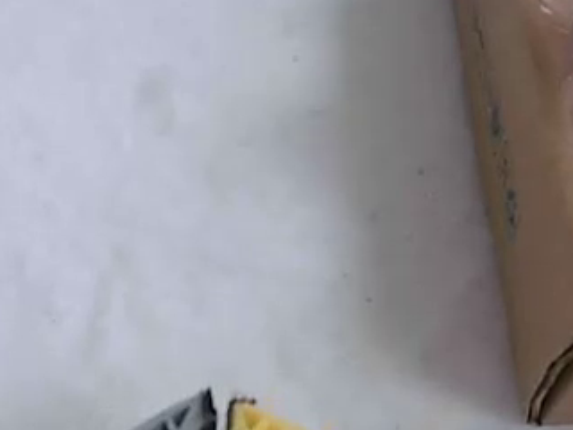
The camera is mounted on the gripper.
[request] How far away from the viewer does the point at column 527, row 120 sit? A rough figure will do.
[reply] 16 cm.
[request] How far away from the viewer does the point at column 410, row 337 sit? A rough figure will do.
[reply] 18 cm.
[request] How far away from the viewer does the point at column 423, row 296 sit? A rough figure will do.
[reply] 18 cm.
[request] How far away from the viewer does the point at column 183, row 233 sit? A rough figure will do.
[reply] 20 cm.
[request] How far away from the viewer does the point at column 378, row 133 sit? A rough figure will do.
[reply] 21 cm.
[request] How far away from the viewer does the point at column 362, row 219 sit? A rough figure will do.
[reply] 19 cm.
[request] Estimate the camera's range to the point at column 539, row 337. A rough figure will do.
[reply] 16 cm.
